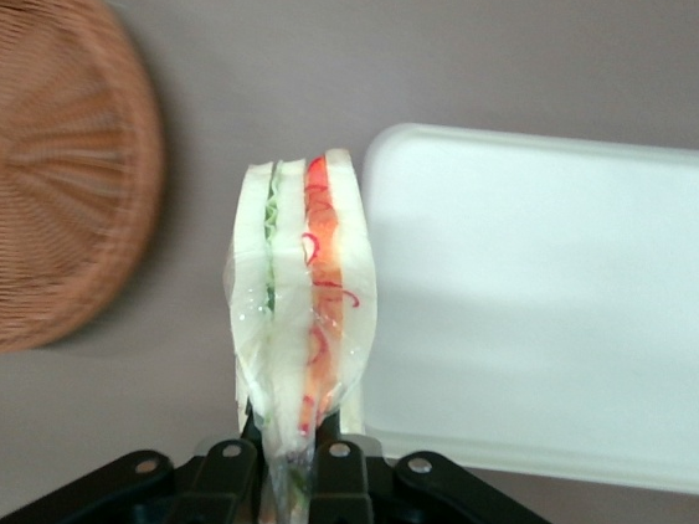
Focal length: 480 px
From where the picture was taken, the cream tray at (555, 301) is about 0.384 meters away.
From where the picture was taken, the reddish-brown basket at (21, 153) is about 0.360 meters away.
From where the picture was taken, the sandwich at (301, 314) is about 0.150 meters away.
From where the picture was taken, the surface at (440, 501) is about 0.098 meters away.
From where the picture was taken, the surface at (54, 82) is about 0.352 meters away.
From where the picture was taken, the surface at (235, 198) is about 0.378 meters away.
